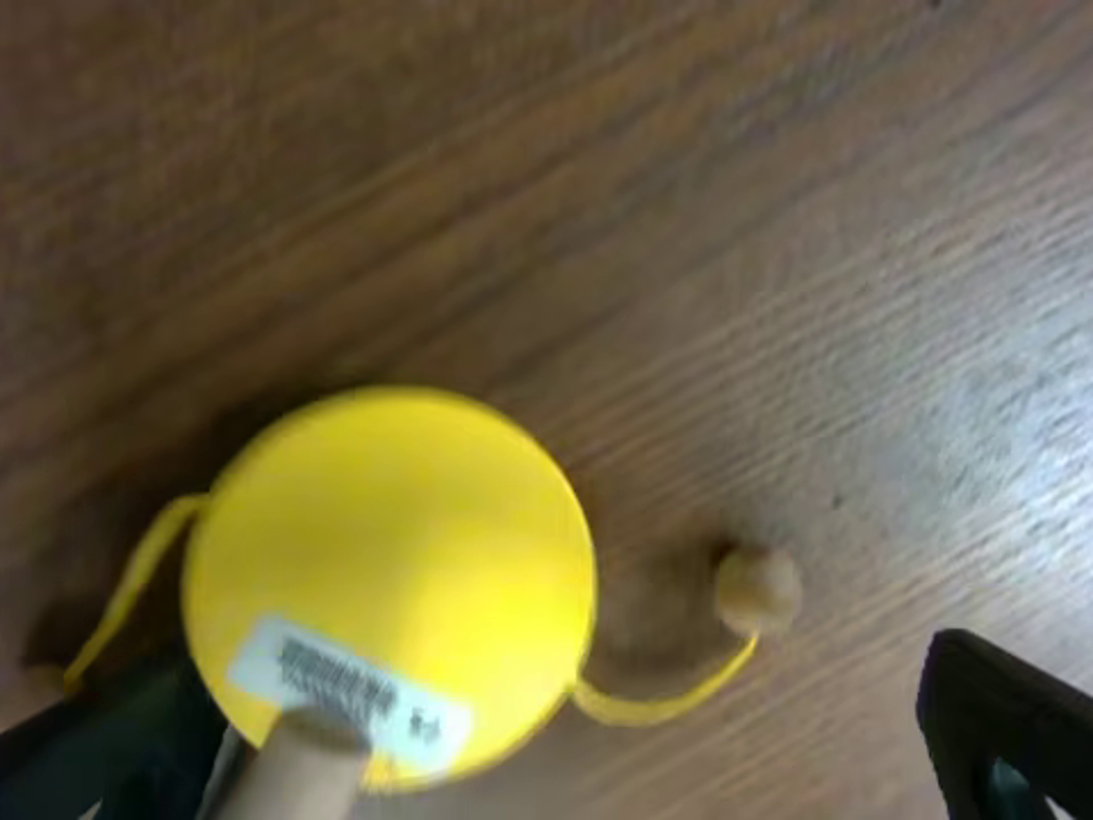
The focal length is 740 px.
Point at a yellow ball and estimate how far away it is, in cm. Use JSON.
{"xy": [388, 543], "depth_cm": 8.0}
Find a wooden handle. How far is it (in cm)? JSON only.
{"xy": [297, 784], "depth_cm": 7.5}
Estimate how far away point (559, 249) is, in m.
0.10
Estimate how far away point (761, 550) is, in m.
0.11
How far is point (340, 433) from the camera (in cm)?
8.0
